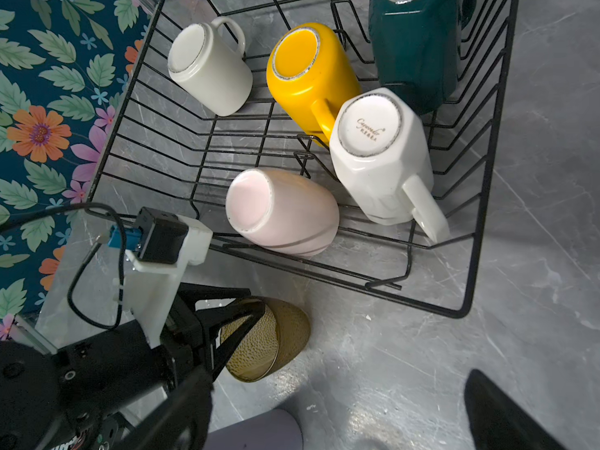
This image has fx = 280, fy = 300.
Question: Relative to the fingertips, is the pale pink rounded mug at (285, 219) or the dark green mug at (413, 45) nearer?
Answer: the pale pink rounded mug

Question: How far ahead of the fingertips is the yellow mug at (307, 74), measured along the gripper's pointing direction, in cm?
Answer: 21.4 centimeters

Question: If the end effector should aim straight at the yellow mug at (307, 74), what in-plane move is needed, in cm?
Answer: 2.2 centimeters left / 9.3 centimeters up

Question: In the photo, does the white faceted mug at (382, 168) appear to the left of the hand?
Answer: no

Question: right of the claw: the cream mug at (208, 70)?
Answer: no

